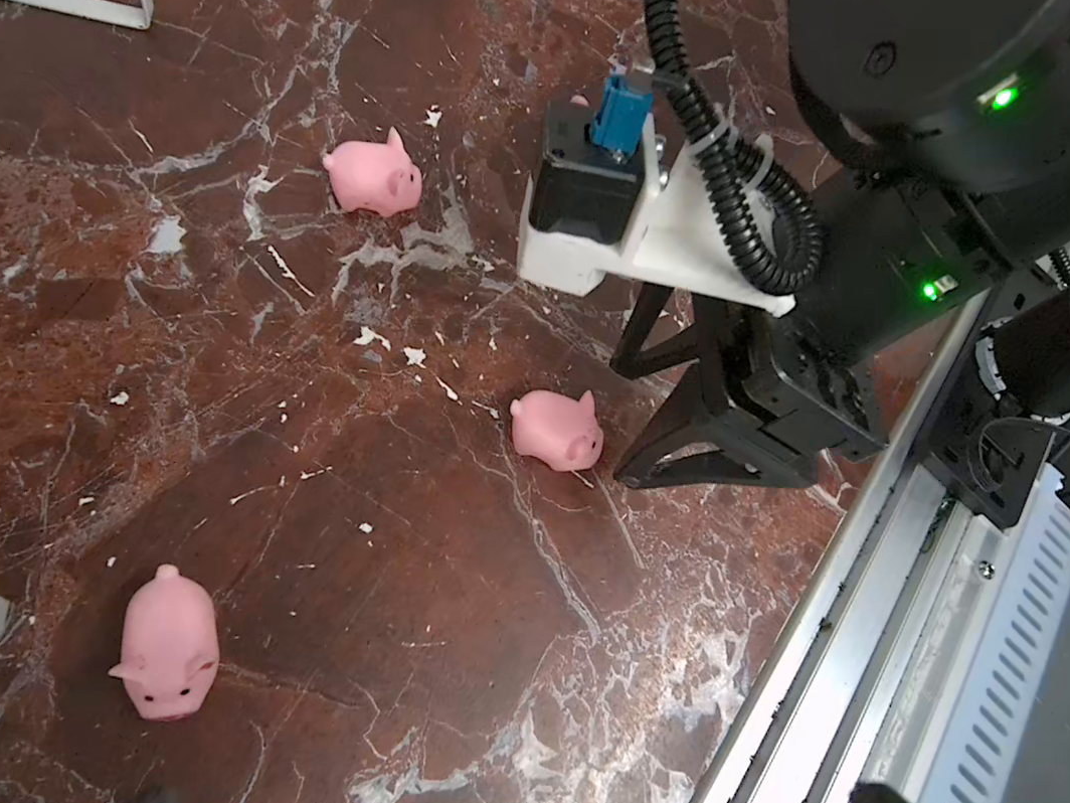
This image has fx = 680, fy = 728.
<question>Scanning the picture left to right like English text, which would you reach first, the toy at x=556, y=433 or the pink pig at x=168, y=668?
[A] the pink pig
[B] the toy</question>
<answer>A</answer>
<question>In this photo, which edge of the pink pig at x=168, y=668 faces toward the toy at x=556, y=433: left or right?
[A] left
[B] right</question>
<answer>B</answer>
